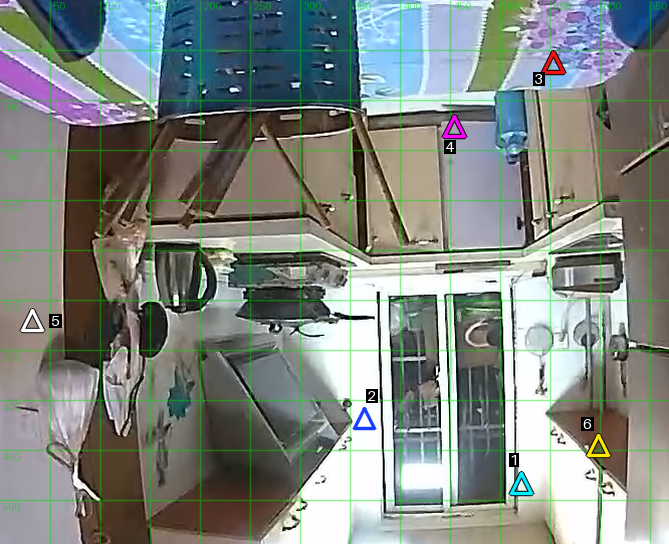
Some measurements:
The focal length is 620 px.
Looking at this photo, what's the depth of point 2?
3.51 m
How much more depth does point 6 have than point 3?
1.73 m
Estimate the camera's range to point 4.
3.02 m
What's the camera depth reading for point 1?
3.30 m
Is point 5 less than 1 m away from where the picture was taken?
nope
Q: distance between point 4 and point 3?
2.43 m
